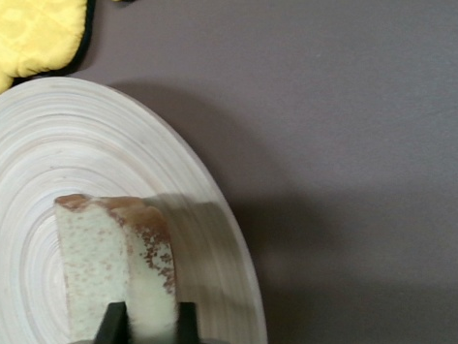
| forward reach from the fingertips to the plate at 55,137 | 10.3cm |
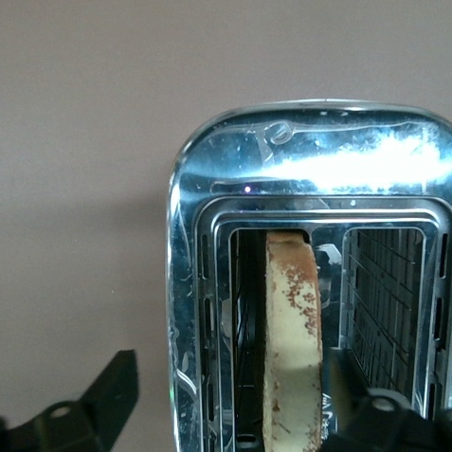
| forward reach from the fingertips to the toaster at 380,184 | 0.5cm |
